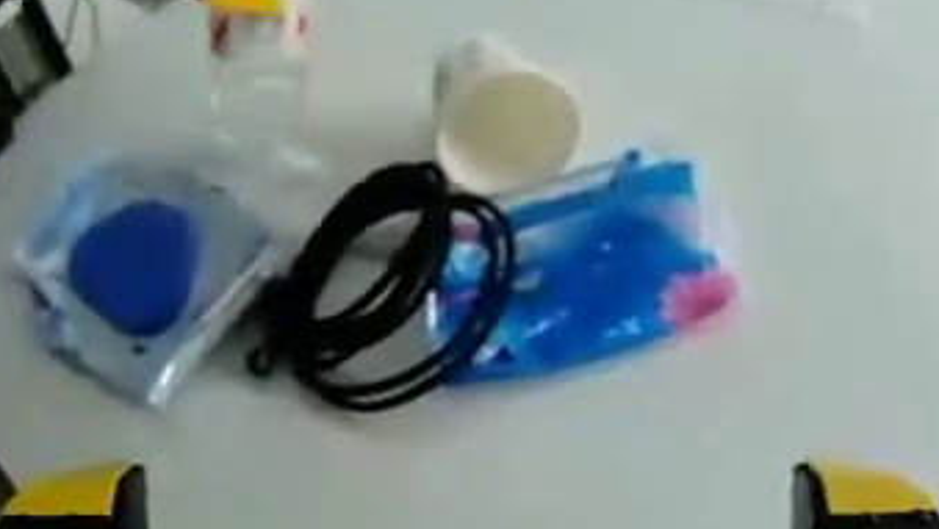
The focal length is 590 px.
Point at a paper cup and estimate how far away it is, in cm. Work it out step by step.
Location: (505, 117)
Opposite edges: (436, 116), (577, 116)
Size in the image = 577 - 436 = 141 px
Actual size ~ 6.9 cm
Distance = focal length * actual size / size in the image = 590 * 6.9 / 141 = 28.9 cm
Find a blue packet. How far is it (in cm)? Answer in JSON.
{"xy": [624, 270], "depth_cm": 23.3}
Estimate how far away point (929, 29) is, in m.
0.389
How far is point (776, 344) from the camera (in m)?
0.215
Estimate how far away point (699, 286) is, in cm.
22.8
